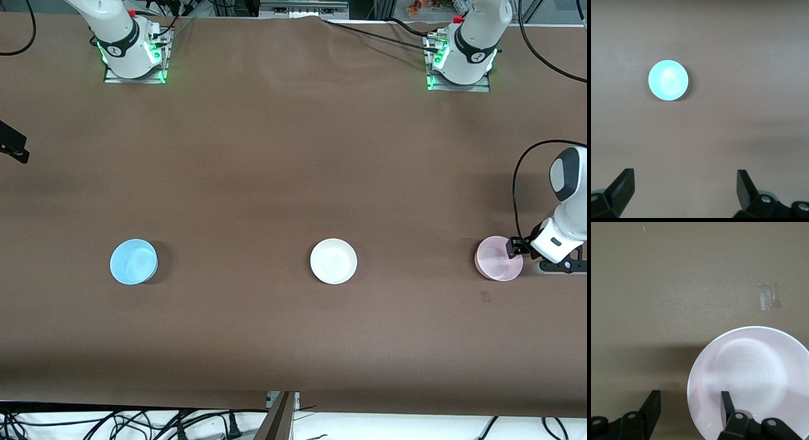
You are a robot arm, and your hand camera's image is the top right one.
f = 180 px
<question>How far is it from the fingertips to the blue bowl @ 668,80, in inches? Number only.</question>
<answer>17.1</answer>
